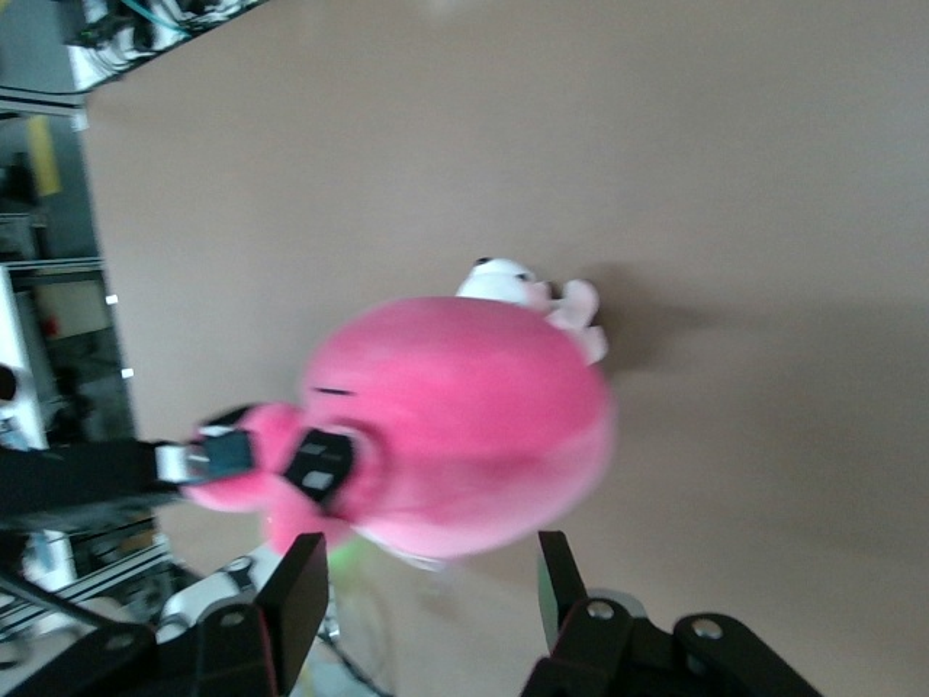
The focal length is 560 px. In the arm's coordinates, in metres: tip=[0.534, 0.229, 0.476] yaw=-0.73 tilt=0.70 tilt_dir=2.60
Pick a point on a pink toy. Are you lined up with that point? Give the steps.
Pink toy: pixel (475, 414)
Where the gripper would land if it went straight down: (774, 319)
Offset right in the image ≈ -0.062 m
Offset up in the image ≈ 0.001 m
Image right, in the arm's axes = (cos(yaw), sin(yaw)) = (cos(-0.73), sin(-0.73)) = (0.745, -0.667)
Image up, in the arm's axes = (-sin(yaw), cos(yaw)) = (0.667, 0.745)
Move = offset right × image right + offset up × image up = -0.062 × (0.745, -0.667) + 0.001 × (0.667, 0.745) = (-0.046, 0.042) m
Target = tip + move = (0.534, 0.229) + (-0.046, 0.042) = (0.488, 0.271) m
Length of the move = √((-0.046)² + 0.042²) = 0.062 m
Lined up (within 0.02 m)? 0.062 ≥ 0.02, so no
